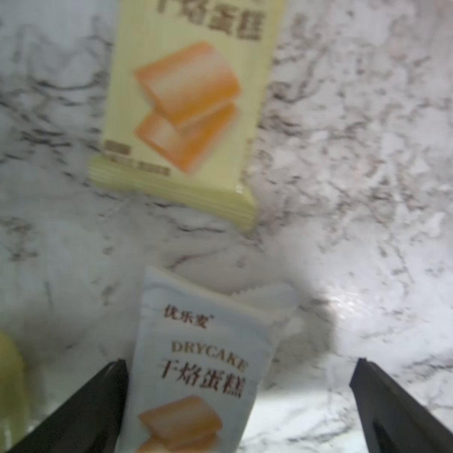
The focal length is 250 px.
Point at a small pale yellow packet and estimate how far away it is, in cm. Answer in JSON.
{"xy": [192, 59], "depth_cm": 6.9}
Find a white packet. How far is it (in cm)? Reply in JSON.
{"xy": [207, 334], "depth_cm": 8.9}
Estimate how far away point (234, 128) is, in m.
0.074
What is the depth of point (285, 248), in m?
0.097
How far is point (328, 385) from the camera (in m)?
0.111
